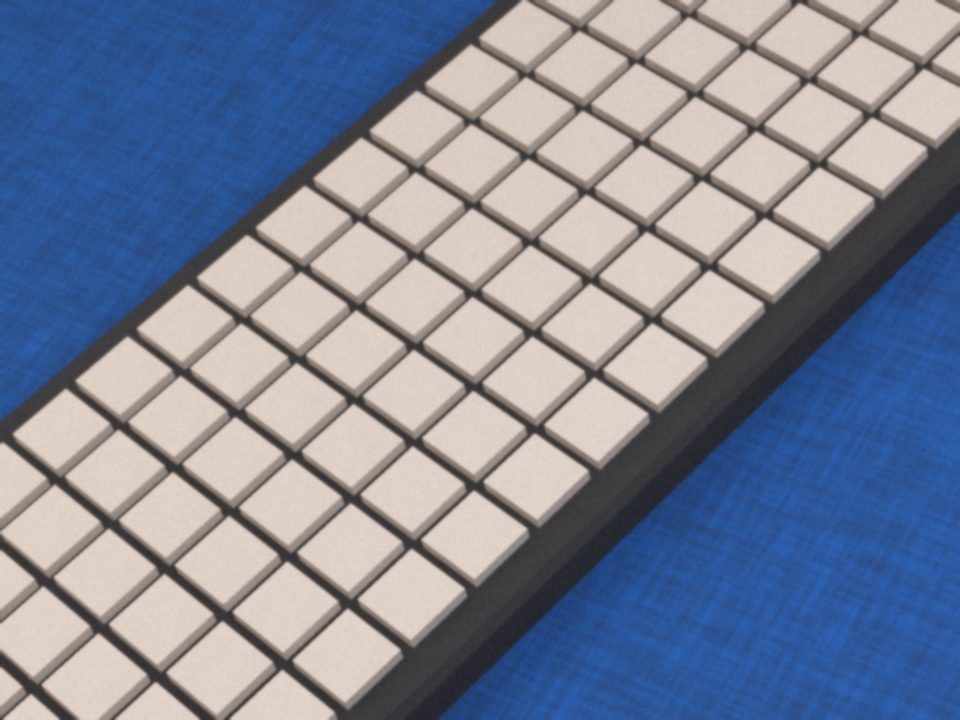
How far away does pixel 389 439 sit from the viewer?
574mm

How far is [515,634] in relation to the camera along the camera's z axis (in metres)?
0.552

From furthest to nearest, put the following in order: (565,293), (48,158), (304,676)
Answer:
(48,158), (565,293), (304,676)

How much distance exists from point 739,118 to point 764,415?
78mm

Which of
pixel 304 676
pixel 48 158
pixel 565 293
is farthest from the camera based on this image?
pixel 48 158

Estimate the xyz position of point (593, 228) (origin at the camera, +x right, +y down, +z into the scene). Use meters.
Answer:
(0.026, -0.030, 0.602)

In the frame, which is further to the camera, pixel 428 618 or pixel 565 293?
pixel 565 293

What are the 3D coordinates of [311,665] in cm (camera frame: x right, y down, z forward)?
(-3.5, 6.3, 54.2)

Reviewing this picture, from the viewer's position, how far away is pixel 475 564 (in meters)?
0.550

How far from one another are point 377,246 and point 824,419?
11.1cm

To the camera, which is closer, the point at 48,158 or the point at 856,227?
the point at 856,227

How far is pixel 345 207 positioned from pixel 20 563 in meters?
0.117

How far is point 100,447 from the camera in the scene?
1.925ft

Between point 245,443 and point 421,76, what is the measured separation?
4.56 inches

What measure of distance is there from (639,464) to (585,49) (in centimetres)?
12.4

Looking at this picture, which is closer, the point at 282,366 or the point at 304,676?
the point at 304,676

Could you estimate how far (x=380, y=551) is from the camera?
55.6cm

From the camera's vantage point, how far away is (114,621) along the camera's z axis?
55.7 cm

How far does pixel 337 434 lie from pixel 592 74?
117mm

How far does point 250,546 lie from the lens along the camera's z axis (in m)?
0.563

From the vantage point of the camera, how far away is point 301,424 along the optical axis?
0.581 metres

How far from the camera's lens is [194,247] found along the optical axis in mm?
643

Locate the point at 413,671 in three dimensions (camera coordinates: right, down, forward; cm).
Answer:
(-1.4, 6.4, 54.0)
